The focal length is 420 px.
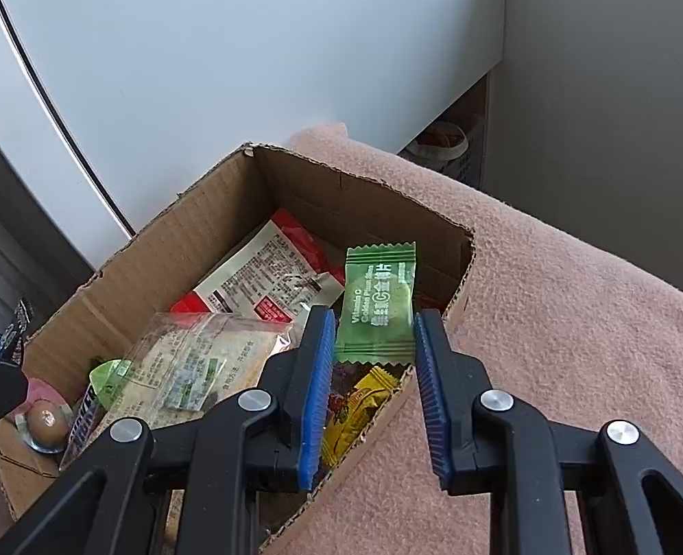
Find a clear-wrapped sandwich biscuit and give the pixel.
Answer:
[189, 363]

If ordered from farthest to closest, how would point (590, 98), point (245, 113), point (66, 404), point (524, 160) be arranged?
1. point (524, 160)
2. point (590, 98)
3. point (245, 113)
4. point (66, 404)

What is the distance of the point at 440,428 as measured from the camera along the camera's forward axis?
79 millimetres

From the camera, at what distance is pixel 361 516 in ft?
0.608

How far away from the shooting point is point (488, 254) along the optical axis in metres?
0.256

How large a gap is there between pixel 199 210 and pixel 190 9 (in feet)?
0.458

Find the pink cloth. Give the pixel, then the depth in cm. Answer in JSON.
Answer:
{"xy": [607, 397], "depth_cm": 19.1}

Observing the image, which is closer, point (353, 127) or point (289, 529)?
point (289, 529)

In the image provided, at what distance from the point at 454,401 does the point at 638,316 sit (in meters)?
0.200

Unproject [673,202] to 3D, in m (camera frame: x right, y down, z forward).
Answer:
(0.566, -0.106, 0.550)

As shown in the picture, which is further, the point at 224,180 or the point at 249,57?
the point at 249,57

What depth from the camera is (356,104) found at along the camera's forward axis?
1.367 ft

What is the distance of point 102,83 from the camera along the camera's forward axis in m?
0.217

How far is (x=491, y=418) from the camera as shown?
3.04 inches

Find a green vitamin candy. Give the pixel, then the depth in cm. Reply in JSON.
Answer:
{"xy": [376, 308], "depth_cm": 14.2}

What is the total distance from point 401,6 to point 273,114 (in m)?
0.195

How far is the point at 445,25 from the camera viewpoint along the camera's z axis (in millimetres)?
453

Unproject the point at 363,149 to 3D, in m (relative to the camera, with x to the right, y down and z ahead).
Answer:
(0.017, -0.103, 0.332)

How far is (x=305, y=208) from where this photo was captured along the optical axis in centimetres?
27.7

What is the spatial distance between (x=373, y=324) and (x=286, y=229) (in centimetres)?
14.2

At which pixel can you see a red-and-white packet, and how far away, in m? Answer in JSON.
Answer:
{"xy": [265, 274], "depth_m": 0.254}
